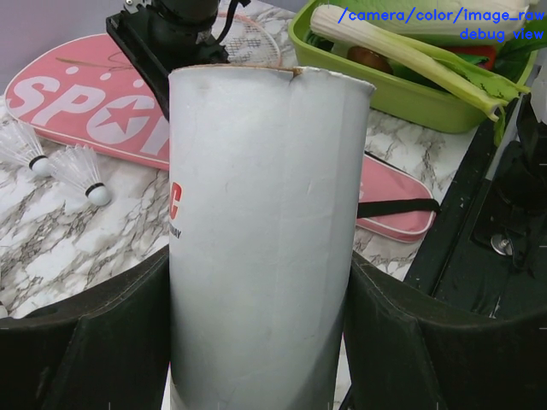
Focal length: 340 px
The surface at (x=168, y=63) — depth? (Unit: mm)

about 336 millimeters

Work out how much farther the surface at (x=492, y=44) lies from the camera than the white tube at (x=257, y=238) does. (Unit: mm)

about 364 millimeters

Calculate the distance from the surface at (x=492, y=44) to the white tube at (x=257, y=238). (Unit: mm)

about 525 millimeters

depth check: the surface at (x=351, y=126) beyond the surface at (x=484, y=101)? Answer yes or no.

no

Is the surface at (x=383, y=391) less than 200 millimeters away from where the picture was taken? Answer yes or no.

yes

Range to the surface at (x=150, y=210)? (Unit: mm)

about 440 millimeters

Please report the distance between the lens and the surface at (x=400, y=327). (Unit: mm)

about 79 millimeters

